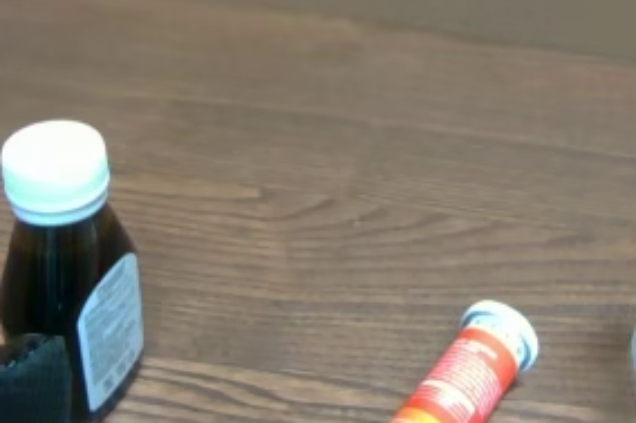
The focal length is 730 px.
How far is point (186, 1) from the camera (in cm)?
60.8
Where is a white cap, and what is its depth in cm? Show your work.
Location: (57, 160)
Edge pixels: (47, 121), (64, 222)
Span in the image = √((64 - 47)² + (222 - 121)²) = 102 px
Physical span ≈ 3.2 cm
Depth = focal length · physical span / span in the image = 730 · 3.2 / 102 = 22.9 cm
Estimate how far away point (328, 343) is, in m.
0.31
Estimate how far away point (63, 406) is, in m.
0.09
